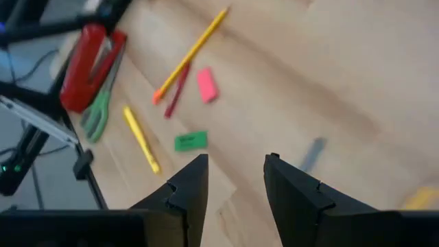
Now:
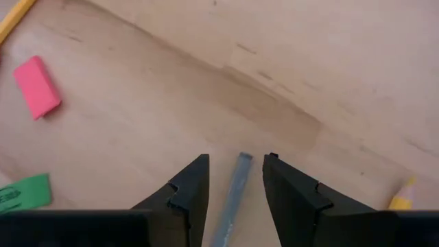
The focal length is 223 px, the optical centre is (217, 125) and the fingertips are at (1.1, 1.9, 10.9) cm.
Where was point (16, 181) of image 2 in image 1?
[191, 132]
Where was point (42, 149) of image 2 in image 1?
[205, 119]
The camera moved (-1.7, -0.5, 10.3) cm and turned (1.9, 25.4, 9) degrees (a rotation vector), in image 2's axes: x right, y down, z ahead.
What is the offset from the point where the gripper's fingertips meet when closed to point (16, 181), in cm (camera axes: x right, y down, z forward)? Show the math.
Same point in image 1: (191, 132)
Lens distortion: small
Corrected for the turn = (191, 132) rotated by (-1.9, -25.4, -9) degrees = (80, 155)
Shift in x = 80 - 16 = 64 px
Pixels from centre = 80 - 217 = -137 px
Depth = (focal length * move right - pixels from centre * move ahead) / shift = (223 * (-1.7) - (-137) * 10.3) / 64 = (-379.1 - (-1411.1)) / 64 = 1032 / 64 = 16.1 cm
Right of the camera ~ -14.7 cm
Down from the camera ~ 4.1 cm
From the fingertips = (right, down, depth) - fingertips = (-14.7, 4.1, 16.1) - (1.1, 1.9, 10.9) = (-15.8, 2.2, 5.2) cm
Would closing now pinch that exact spot? no
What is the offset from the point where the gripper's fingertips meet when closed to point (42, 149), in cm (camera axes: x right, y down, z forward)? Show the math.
Same point in image 1: (205, 119)
Lens distortion: small
Corrected for the turn = (205, 119) rotated by (-1.9, -25.4, -9) degrees = (96, 137)
Shift in x = 96 - 42 = 54 px
Pixels from centre = 96 - 217 = -121 px
Depth = (focal length * move right - pixels from centre * move ahead) / shift = (223 * (-1.7) - (-121) * 10.3) / 54 = (-379.1 - (-1246.3)) / 54 = 867.2 / 54 = 16.1 cm
Right of the camera ~ -12.8 cm
Down from the camera ~ 1.8 cm
From the fingertips = (right, down, depth) - fingertips = (-12.8, 1.8, 16.1) - (1.1, 1.9, 10.9) = (-13.9, -0.1, 5.2) cm
Would closing now pinch that exact spot? no
